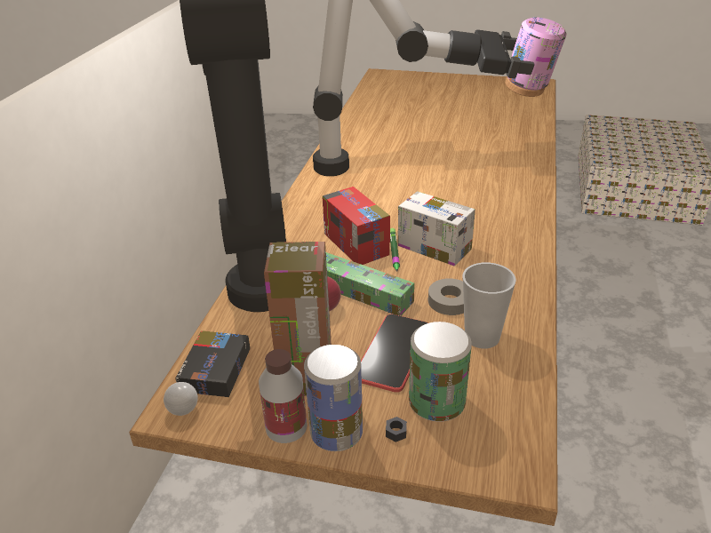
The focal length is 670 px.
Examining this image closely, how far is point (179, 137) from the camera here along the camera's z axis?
1.606 m

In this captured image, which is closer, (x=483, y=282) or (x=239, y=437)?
(x=239, y=437)

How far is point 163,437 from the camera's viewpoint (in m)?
0.842

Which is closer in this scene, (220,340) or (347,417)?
(347,417)

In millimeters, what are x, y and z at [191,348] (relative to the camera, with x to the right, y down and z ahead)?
(-229, 115, 934)

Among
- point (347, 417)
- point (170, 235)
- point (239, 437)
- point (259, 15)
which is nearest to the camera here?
point (259, 15)

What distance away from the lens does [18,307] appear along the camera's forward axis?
1130mm

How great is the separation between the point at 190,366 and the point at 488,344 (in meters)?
0.417

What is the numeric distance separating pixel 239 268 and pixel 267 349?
0.143 metres

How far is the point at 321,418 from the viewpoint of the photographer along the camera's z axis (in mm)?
783

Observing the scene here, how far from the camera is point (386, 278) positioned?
103.9 centimetres

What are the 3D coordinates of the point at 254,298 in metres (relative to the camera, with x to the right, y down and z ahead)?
(-0.154, 0.048, 1.019)

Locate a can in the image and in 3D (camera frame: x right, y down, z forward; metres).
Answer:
(439, 370), at (0.100, 0.124, 0.795)

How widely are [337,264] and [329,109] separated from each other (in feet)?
1.292

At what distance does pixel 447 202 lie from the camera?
113.8cm

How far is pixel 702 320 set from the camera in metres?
2.174

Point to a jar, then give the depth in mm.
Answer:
(537,50), 1242 mm

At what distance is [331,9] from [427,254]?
486 mm

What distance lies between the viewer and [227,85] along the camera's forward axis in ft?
2.576

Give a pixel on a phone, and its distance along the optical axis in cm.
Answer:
(389,354), 94.4 cm
